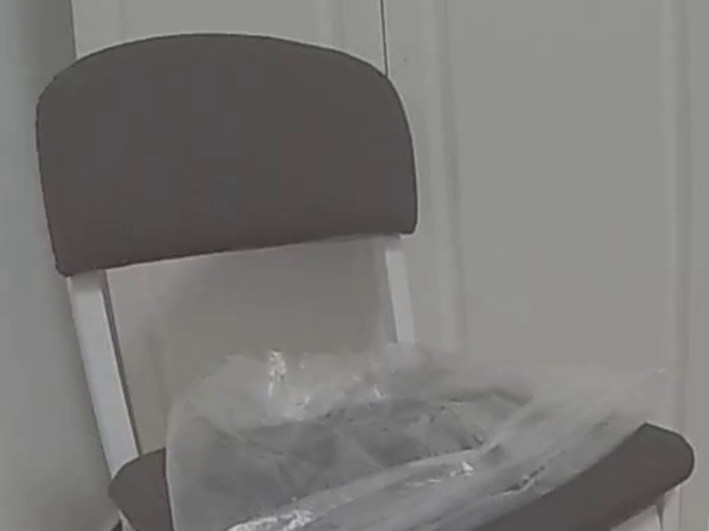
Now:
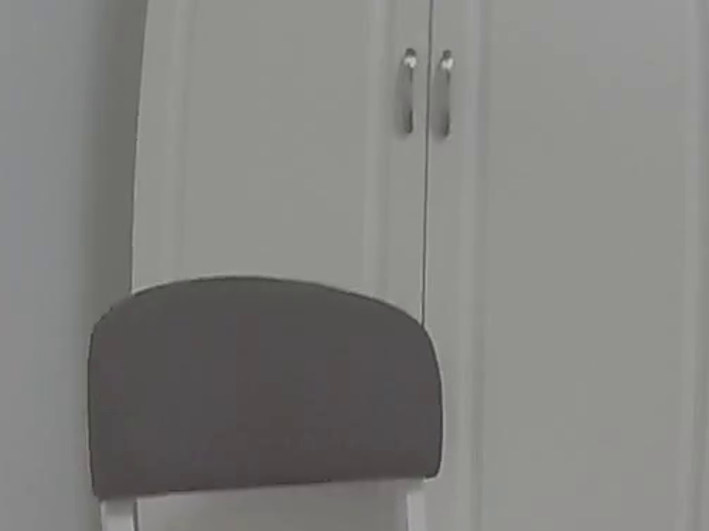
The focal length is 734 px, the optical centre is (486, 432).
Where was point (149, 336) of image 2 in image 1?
[98, 97]
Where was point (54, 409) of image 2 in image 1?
[17, 227]
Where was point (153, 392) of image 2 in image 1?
[108, 155]
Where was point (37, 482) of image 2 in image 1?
[9, 302]
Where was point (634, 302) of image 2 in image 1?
[608, 39]
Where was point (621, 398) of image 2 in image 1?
[601, 140]
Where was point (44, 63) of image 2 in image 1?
out of view
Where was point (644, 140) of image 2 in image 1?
out of view
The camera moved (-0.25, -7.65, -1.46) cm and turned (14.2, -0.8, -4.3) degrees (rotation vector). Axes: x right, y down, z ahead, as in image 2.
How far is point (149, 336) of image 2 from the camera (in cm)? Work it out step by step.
In image 1: (98, 97)
Lens distortion: too large to triangulate
Estimated depth ~ 61.8 cm
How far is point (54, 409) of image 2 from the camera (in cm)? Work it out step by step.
In image 1: (17, 227)
Lens distortion: too large to triangulate
Estimated depth ~ 106.4 cm
